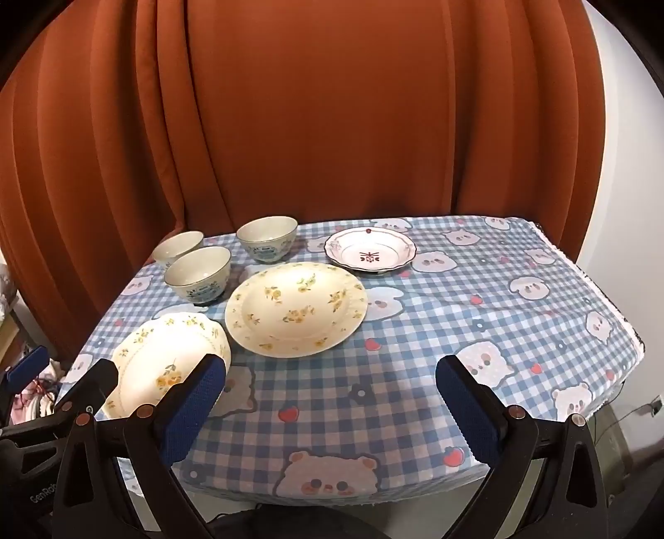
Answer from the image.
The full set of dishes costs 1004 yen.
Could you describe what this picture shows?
Bowls and floral plates sit on a table with a blue checked bear-print cloth, with dark robot grippers in the foreground and a rust-coloured curtain behind.
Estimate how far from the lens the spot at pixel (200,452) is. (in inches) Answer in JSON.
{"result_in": 8.2}
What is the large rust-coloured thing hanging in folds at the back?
It is a curtain.
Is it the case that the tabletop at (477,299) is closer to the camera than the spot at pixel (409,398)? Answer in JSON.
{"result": false}
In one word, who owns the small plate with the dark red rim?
Unknown
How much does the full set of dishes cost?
1004 yen
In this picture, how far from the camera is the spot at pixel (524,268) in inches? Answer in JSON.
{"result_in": 17.7}
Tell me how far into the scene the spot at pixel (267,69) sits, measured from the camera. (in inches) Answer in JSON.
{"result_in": 15.5}
